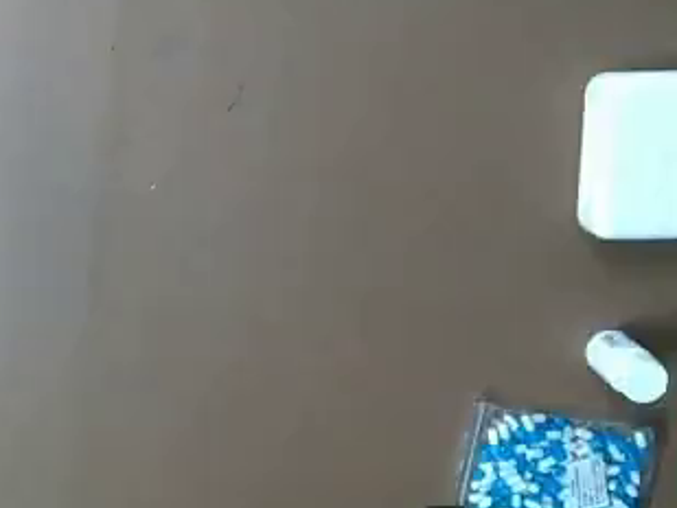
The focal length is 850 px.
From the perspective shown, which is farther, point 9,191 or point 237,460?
point 237,460

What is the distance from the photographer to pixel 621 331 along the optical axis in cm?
63.0

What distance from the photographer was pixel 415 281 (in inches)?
23.60

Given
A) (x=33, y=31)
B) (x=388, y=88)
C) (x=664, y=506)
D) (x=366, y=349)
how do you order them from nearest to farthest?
(x=33, y=31) → (x=388, y=88) → (x=366, y=349) → (x=664, y=506)

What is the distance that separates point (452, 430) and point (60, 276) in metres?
0.30

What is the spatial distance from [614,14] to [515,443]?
30.4 cm

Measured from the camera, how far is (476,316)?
24.10 inches

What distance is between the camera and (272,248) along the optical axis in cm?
57.9

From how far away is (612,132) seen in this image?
559 millimetres

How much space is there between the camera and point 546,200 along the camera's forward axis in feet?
1.96

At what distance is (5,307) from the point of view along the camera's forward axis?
562 millimetres

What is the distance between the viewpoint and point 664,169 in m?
0.56

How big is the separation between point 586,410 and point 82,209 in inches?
15.22

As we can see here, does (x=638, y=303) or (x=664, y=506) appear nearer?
(x=638, y=303)

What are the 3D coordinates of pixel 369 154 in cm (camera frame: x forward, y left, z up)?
(57.2, -1.9, 6.7)

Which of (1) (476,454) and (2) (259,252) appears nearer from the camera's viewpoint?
(2) (259,252)

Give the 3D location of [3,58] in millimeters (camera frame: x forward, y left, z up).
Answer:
(520, 216, 127)

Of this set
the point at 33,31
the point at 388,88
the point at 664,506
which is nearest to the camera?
the point at 33,31

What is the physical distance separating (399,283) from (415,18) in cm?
17.9

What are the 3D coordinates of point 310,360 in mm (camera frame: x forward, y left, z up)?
(603, 21, -74)

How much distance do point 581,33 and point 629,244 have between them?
0.15 metres

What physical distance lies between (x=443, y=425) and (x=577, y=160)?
208 millimetres

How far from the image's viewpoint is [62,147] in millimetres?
540
